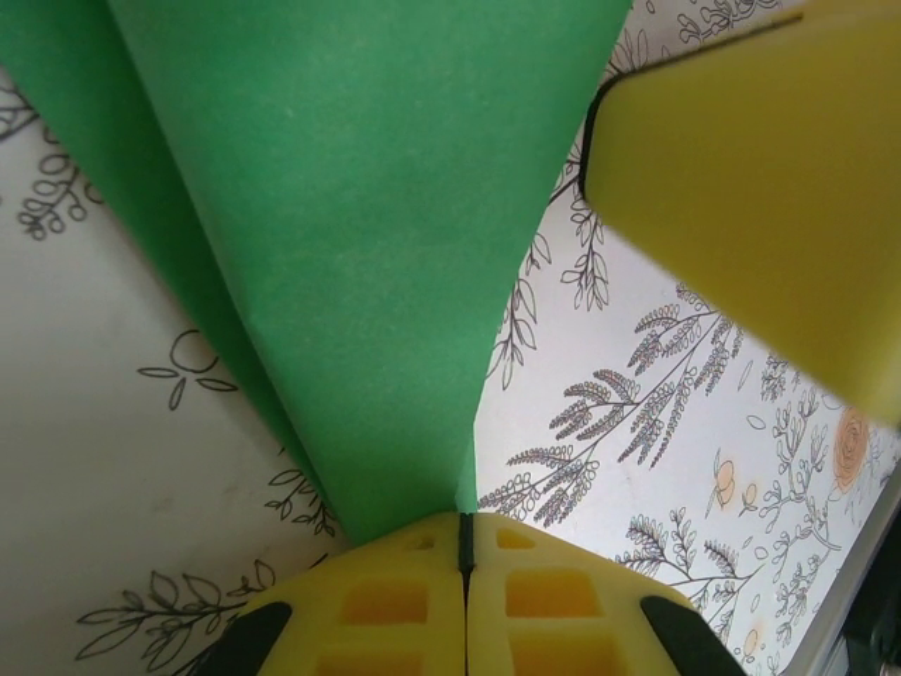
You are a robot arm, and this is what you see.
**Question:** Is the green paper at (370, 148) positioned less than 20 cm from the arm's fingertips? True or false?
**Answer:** True.

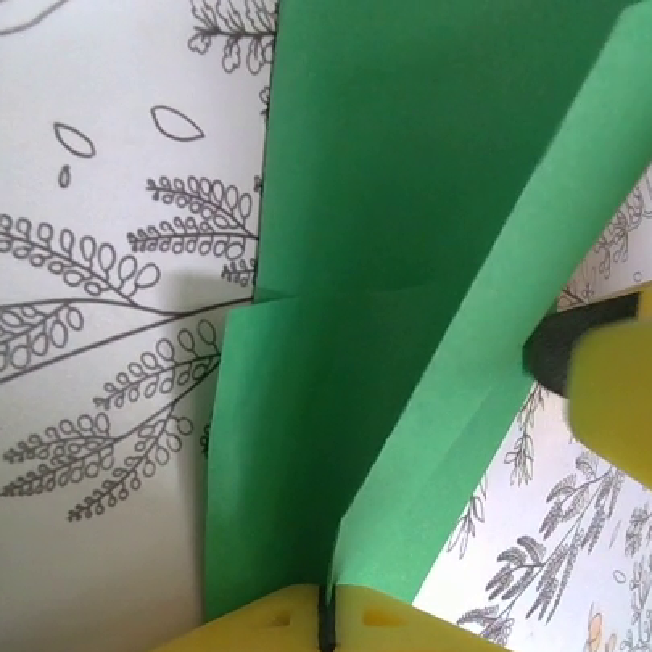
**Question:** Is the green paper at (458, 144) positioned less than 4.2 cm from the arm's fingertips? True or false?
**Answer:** False.

